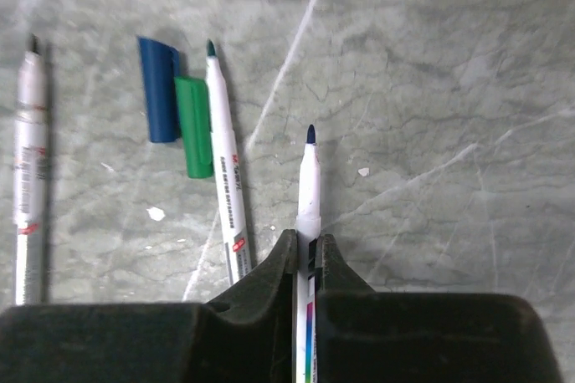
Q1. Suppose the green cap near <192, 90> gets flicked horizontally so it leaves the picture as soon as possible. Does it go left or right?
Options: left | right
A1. left

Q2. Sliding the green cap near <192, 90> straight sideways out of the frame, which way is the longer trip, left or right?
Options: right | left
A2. right

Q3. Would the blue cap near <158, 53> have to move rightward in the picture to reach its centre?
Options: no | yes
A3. yes

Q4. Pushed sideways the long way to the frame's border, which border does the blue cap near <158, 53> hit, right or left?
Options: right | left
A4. right

